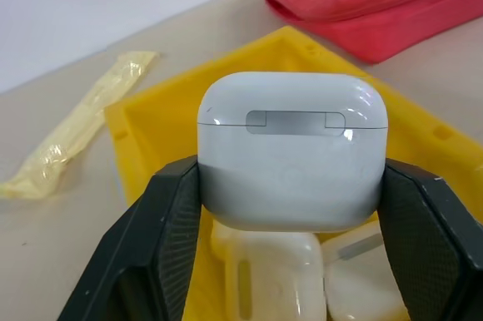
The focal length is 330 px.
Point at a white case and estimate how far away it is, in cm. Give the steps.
Position in the image: (291, 145)
Endpoints: (197, 150), (386, 153)
Span in pixels = sqrt((386 - 197)^2 + (153 - 150)^2) = 189 px
Actual span: about 5.1 cm
Distance from the camera = focal length * actual span / span in pixels = 330 * 5.1 / 189 = 8.9 cm
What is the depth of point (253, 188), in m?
0.087
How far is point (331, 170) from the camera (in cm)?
8.6
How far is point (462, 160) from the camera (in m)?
0.119
